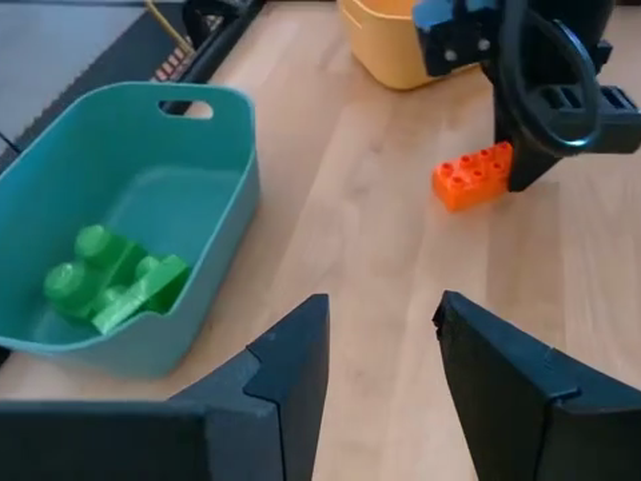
[request] Tell me: the block at column 472, row 174 or the point at column 630, row 349, which is nearer the camera?
[reply] point at column 630, row 349
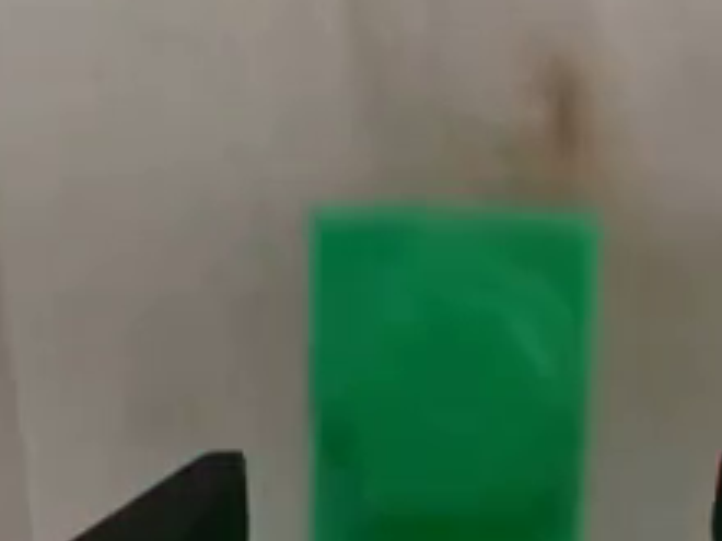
[request] Tell me: the green block at column 451, row 496 or the point at column 605, row 516, which is nearer the camera?
[reply] green block at column 451, row 496
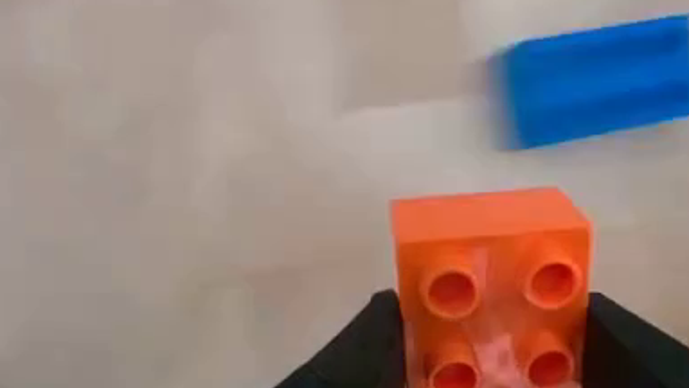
[request] Tell me: the orange block at column 493, row 347 or the point at column 155, row 246, which is nearer the camera?
[reply] orange block at column 493, row 347
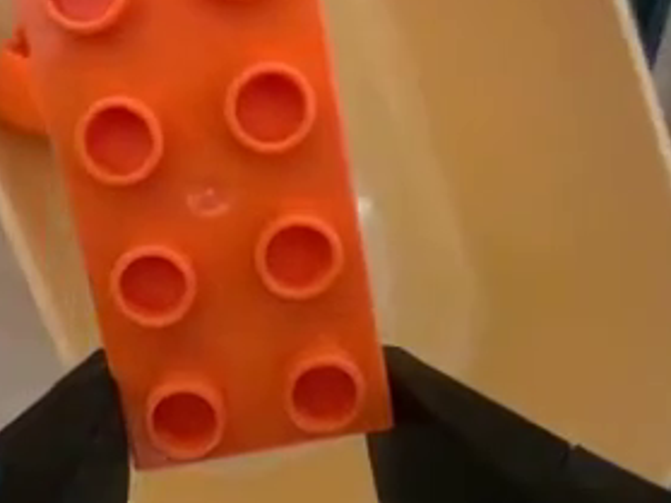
[request] Tell me: the point at column 426, row 75 or the orange block at column 205, row 169, which is nearer the camera?
[reply] orange block at column 205, row 169
